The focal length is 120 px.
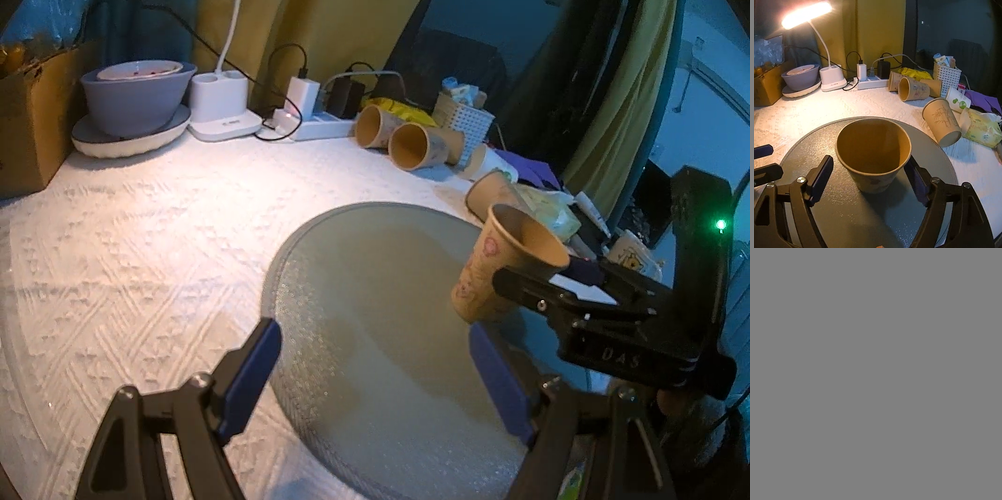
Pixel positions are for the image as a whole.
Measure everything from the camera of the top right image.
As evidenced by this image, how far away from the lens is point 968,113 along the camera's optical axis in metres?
0.23

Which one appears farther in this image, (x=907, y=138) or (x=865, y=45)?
(x=865, y=45)

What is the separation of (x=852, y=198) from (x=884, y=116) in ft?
0.66

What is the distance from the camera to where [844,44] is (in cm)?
35.3

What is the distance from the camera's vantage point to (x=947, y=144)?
201 mm

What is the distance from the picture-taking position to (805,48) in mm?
353

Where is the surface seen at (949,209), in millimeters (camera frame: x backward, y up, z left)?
(-113, -123, -109)

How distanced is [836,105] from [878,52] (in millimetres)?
267

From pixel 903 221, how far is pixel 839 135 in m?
0.13

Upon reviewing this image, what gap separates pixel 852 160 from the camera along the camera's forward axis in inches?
5.50

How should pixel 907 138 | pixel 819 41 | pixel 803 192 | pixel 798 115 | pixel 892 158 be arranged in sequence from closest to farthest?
1. pixel 803 192
2. pixel 907 138
3. pixel 892 158
4. pixel 798 115
5. pixel 819 41

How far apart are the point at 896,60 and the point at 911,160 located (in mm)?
435

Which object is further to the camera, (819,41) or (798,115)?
(819,41)

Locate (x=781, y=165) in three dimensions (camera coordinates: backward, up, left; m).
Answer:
(-0.153, -0.078, 0.178)

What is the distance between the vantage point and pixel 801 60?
402mm

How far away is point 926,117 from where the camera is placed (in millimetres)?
232

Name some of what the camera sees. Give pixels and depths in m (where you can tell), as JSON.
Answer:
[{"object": "round grey mat", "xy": [831, 210], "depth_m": 0.115}, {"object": "brown paper cup", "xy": [874, 152], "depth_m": 0.155}, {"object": "tissue pack", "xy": [982, 127]}]

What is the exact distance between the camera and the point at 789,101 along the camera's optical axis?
332 mm
